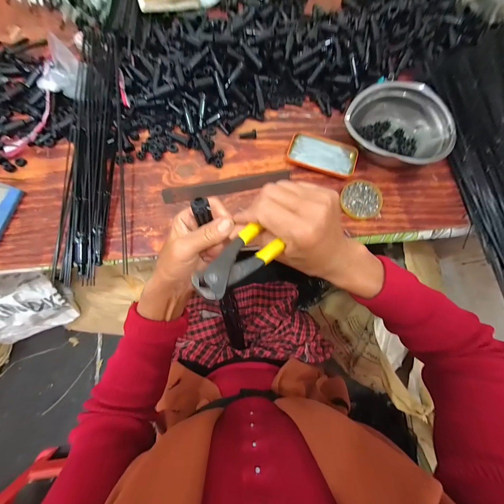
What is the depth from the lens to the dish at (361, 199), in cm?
47.8
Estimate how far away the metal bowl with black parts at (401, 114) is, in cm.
47.6
